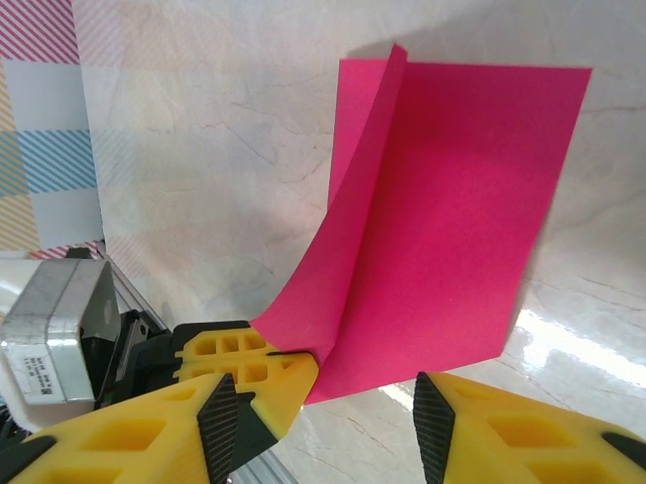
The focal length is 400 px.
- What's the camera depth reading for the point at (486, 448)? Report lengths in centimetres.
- 5.8 centimetres
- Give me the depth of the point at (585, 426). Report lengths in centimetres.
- 6.4 centimetres
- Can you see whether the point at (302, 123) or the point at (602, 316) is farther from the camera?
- The point at (302, 123)
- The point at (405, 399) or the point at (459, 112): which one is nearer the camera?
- The point at (459, 112)
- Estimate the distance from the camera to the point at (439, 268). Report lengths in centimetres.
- 15.3 centimetres
